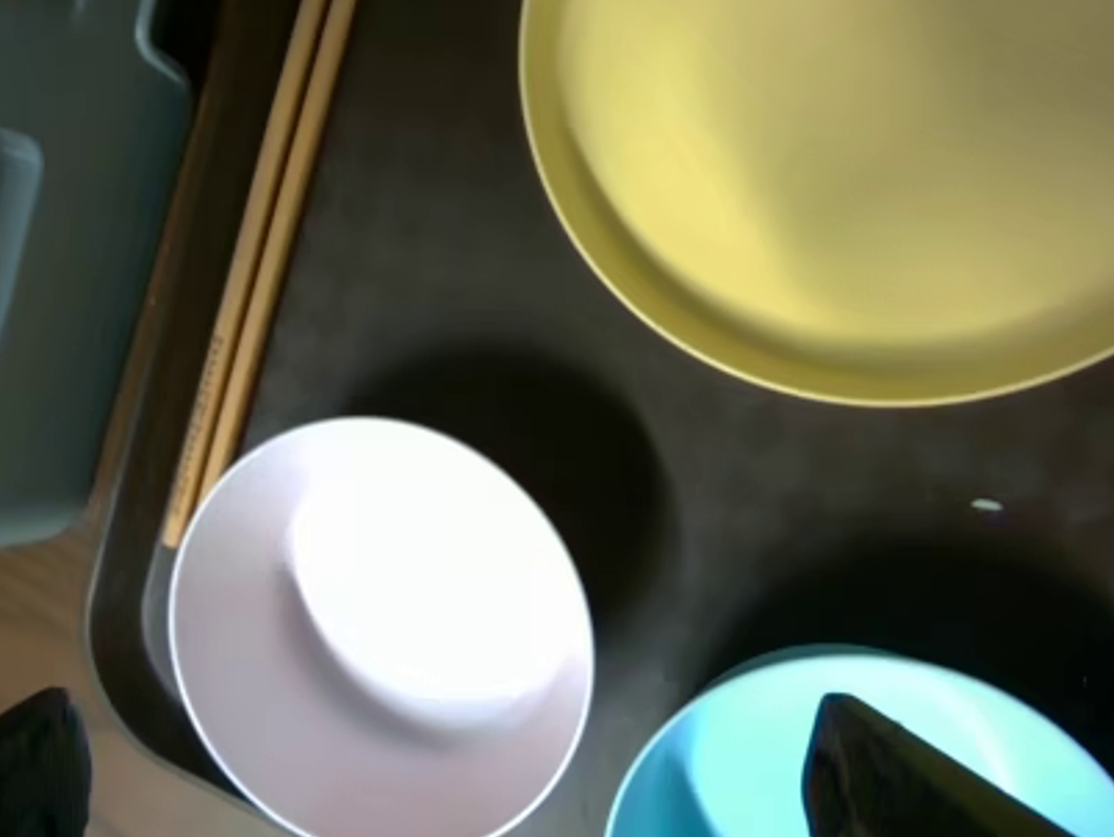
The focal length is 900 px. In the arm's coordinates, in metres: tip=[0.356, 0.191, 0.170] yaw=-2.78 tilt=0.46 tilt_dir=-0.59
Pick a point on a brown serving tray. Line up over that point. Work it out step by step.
Brown serving tray: at (780, 519)
Spot straight below the gripper: (606, 533)
Offset right in the image ≈ 0.048 m
Offset up in the image ≈ 0.006 m
Image right, in the arm's axes = (cos(yaw), sin(yaw)) = (cos(-2.78), sin(-2.78)) = (-0.935, -0.354)
Image up, in the arm's axes = (-sin(yaw), cos(yaw)) = (0.354, -0.935)
Move = offset right × image right + offset up × image up = 0.048 × (-0.935, -0.354) + 0.006 × (0.354, -0.935) = (-0.043, -0.023) m
Target = tip + move = (0.356, 0.191) + (-0.043, -0.023) = (0.313, 0.168) m
Length of the move = √((-0.043)² + (-0.023)²) = 0.049 m
Already lined up (within 0.02 m)? 0.049 ≥ 0.02, so no
